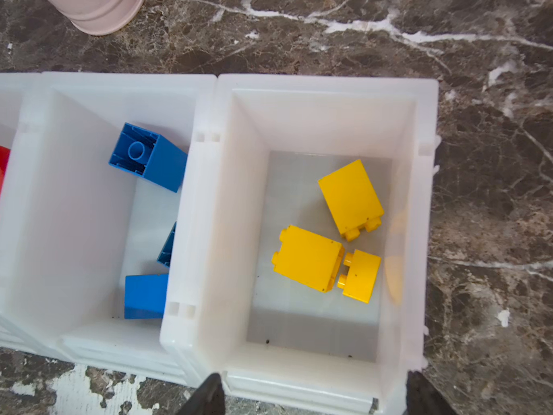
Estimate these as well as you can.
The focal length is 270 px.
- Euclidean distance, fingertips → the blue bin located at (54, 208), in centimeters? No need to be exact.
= 20
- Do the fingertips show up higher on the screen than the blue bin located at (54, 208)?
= no
